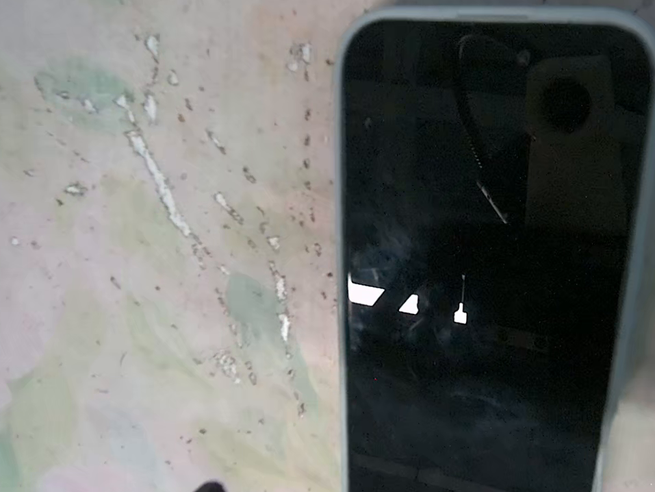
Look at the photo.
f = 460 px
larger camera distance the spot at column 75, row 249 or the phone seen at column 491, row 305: The spot at column 75, row 249.
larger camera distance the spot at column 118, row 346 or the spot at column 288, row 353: The spot at column 118, row 346.
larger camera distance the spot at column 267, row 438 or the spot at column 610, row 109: The spot at column 267, row 438.
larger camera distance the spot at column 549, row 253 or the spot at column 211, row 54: The spot at column 211, row 54.
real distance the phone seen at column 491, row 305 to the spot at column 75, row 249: 0.141 m.
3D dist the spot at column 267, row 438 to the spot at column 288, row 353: 0.032 m.
